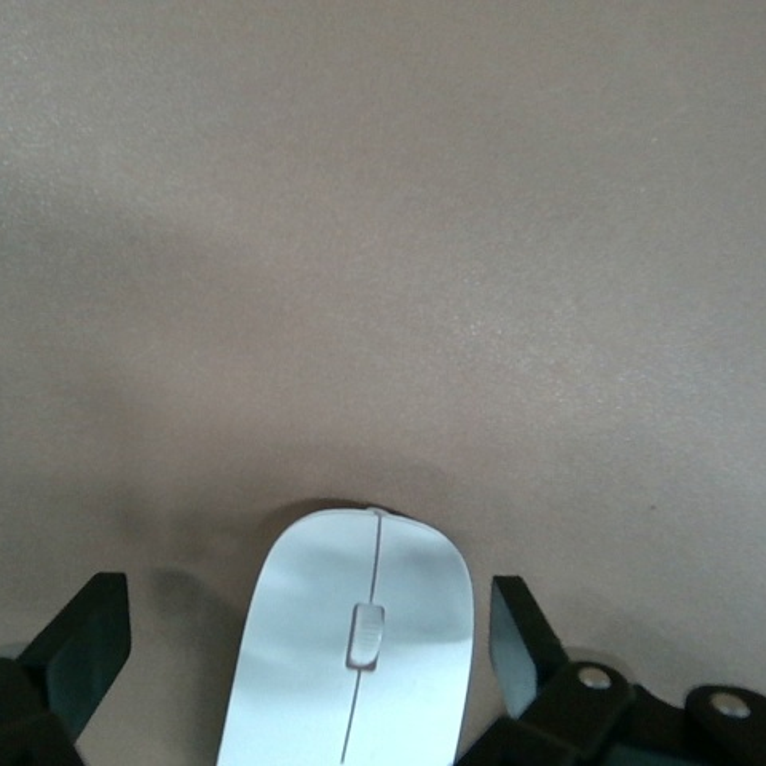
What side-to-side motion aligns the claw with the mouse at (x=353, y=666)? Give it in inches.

0.4 in right.

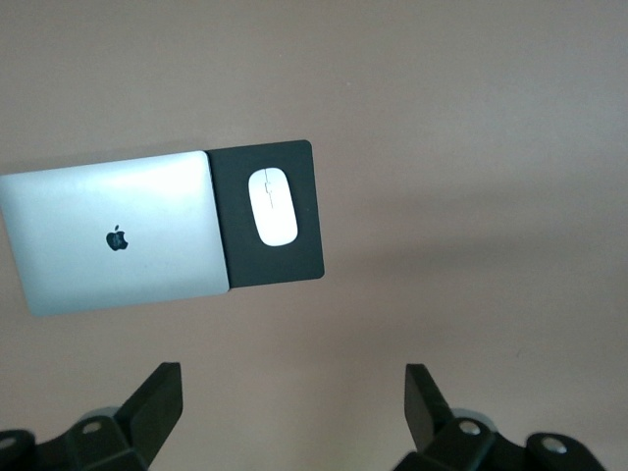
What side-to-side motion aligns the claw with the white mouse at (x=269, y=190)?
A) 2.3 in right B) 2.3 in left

B

